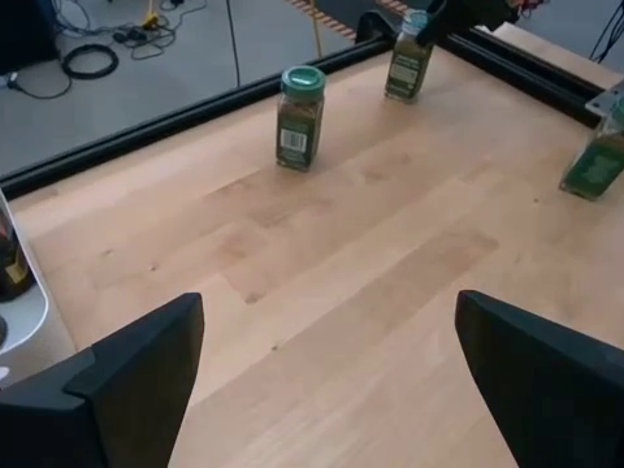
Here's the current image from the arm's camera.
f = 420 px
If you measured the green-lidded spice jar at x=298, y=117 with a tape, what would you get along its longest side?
Around 11.0 cm, longest side.

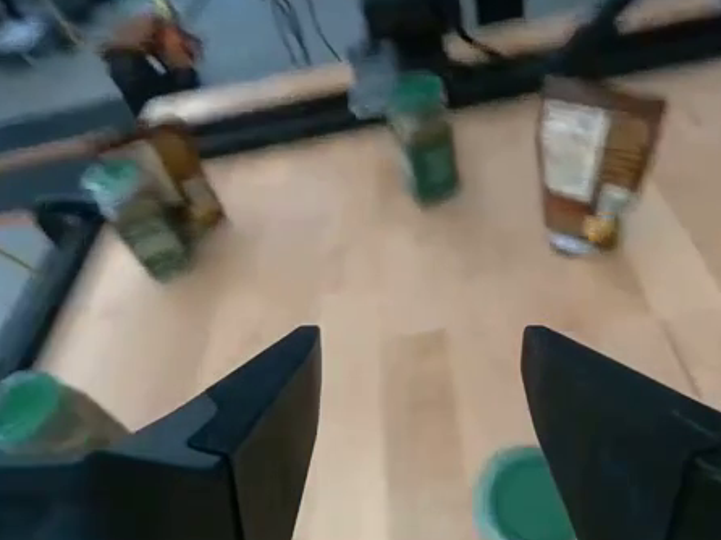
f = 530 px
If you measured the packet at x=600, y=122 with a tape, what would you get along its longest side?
Around 12.1 cm, longest side.

